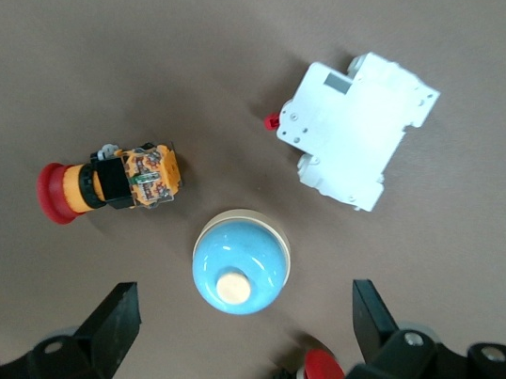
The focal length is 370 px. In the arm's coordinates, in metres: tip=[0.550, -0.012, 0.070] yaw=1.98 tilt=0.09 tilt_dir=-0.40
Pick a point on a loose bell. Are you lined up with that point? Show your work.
Loose bell: pixel (242, 261)
Where the gripper would land: (255, 240)
Gap right in the picture ≈ -0.007 m
Gap up in the picture ≈ -0.010 m
Picture right, in the arm's axes = (cos(yaw), sin(yaw)) = (cos(1.98), sin(1.98)) = (-0.398, 0.917)
Picture up, in the arm's axes = (-sin(yaw), cos(yaw)) = (-0.917, -0.398)
Move = gap right · picture right + gap up · picture up = -0.007 · (-0.398, 0.917) + (-0.010) · (-0.917, -0.398) = (0.012, -0.002) m
New position = tip + move = (0.550, -0.012) + (0.012, -0.002) = (0.562, -0.014) m
Length of the move = √(0.012² + (-0.002)²) = 0.012 m
Lined up (within 0.02 m)? 0.012 < 0.02, so yes
